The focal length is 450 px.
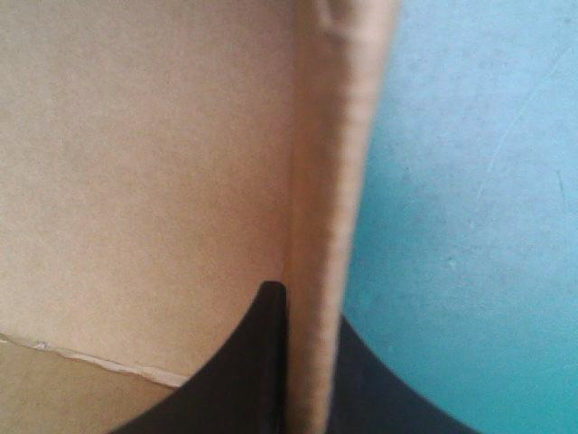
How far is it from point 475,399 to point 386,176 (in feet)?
0.32

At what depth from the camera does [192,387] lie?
7.1 centimetres

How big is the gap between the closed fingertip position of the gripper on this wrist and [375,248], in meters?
0.06

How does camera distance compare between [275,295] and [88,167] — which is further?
[88,167]

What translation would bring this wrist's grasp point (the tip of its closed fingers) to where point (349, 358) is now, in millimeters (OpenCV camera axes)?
(10, -3, -41)

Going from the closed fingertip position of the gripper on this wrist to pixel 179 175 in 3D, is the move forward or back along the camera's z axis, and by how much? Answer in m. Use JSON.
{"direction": "forward", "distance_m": 0.045}

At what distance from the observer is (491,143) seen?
0.525ft

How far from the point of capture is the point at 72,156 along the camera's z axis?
0.559ft

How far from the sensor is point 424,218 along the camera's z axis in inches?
6.66

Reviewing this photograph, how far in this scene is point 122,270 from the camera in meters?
0.18

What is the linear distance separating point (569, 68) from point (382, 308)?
0.356ft

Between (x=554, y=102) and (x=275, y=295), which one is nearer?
(x=275, y=295)

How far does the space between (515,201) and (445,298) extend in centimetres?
4.5

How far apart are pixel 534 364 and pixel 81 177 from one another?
0.19 meters

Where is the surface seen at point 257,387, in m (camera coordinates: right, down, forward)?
(-0.005, 0.030, 0.071)

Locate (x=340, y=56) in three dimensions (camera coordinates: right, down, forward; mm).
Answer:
(18, -47, 151)

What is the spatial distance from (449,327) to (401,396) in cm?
11.8

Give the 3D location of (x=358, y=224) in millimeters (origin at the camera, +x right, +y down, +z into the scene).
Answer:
(27, 11, 172)

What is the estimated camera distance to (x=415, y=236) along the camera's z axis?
171mm

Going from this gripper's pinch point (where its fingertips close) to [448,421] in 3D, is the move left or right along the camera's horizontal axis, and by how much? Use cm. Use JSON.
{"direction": "right", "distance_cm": 2.1}

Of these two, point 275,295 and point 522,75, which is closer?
point 275,295

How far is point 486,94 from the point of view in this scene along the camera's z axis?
15.7cm

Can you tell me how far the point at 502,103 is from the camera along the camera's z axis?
0.515ft

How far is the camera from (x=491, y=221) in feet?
0.54
